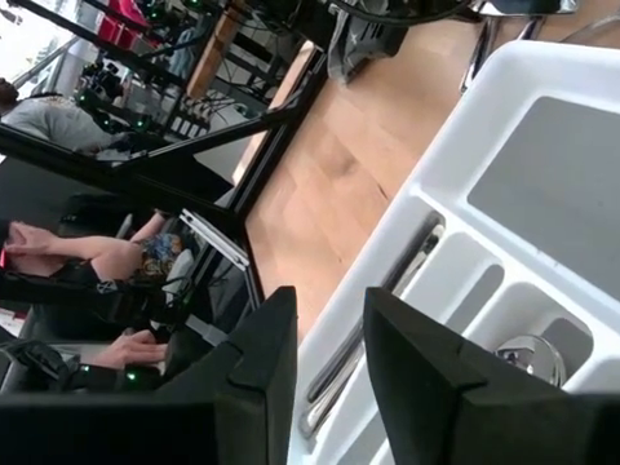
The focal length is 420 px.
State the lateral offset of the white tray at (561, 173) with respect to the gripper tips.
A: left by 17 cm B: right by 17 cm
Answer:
B
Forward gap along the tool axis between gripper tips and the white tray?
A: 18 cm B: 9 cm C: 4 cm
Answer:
A
